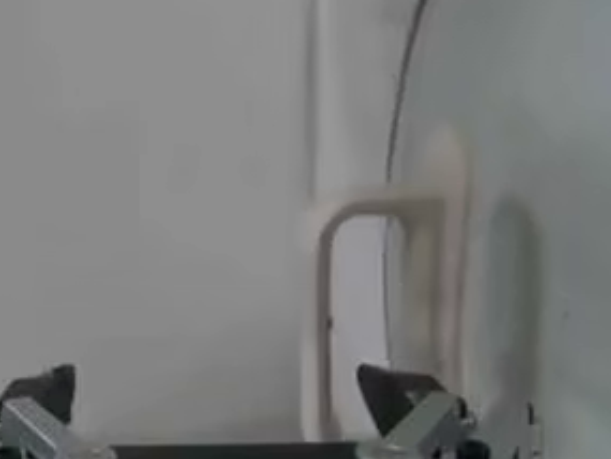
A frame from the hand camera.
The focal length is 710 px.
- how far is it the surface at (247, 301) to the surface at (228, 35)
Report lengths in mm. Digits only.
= 231
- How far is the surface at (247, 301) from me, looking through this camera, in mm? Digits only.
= 633
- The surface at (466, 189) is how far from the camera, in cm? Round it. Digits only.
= 21
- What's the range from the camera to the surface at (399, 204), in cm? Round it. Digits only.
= 22
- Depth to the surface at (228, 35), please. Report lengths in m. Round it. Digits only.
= 0.57
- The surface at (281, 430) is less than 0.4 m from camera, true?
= No
